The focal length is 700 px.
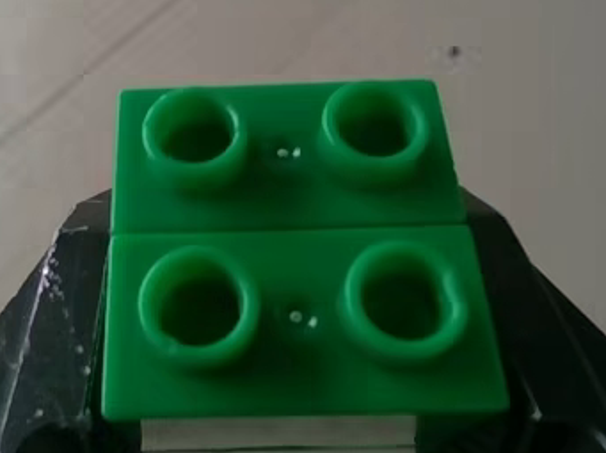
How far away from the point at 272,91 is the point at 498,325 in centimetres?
3.2

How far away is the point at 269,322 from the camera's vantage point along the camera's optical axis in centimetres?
6.5

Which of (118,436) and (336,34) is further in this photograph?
(336,34)

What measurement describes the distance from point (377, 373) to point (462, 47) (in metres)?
0.132

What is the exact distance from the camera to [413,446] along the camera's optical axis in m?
0.073

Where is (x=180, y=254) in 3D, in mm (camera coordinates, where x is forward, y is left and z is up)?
(63, 11, -3)

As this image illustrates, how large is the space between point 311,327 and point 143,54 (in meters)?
0.133

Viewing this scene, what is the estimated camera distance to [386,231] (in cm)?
7.1

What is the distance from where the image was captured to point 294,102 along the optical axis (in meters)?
0.074

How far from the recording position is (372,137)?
7.6cm

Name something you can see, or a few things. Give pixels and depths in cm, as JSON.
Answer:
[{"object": "brick", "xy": [301, 247], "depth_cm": 6.8}]

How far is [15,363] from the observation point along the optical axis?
6.2 centimetres

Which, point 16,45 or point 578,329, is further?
point 16,45

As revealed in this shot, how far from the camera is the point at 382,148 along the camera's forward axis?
0.076 m

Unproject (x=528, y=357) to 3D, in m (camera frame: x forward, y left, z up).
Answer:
(0.068, -0.020, -0.012)

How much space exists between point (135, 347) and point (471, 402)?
1.16 inches

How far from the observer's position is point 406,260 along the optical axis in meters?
0.067
